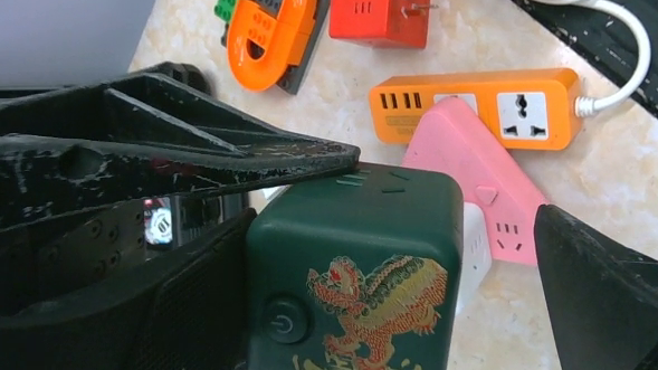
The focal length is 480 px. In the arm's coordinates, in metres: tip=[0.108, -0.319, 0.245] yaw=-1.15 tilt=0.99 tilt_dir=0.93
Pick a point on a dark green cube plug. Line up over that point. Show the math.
Dark green cube plug: pixel (350, 295)
Where the gripper would land: (401, 218)
Gap right in the picture ≈ 0.004 m
Gap up in the picture ≈ -0.015 m
Picture right, in the arm's axes = (cos(yaw), sin(yaw)) = (cos(-1.15), sin(-1.15)) = (0.408, -0.913)
Picture up, in the arm's axes = (-sin(yaw), cos(yaw)) = (0.913, 0.408)
Move = gap right * picture right + gap up * picture up = 0.004 * (0.408, -0.913) + (-0.015) * (0.913, 0.408) = (-0.012, -0.010) m
Goal = tip + move = (0.108, -0.319) + (-0.012, -0.010) = (0.096, -0.329) m
Distance to move = sqrt((-0.012)^2 + (-0.010)^2) = 0.016 m
Lined up to begin with (within 0.02 m)? 0.016 < 0.02, so yes
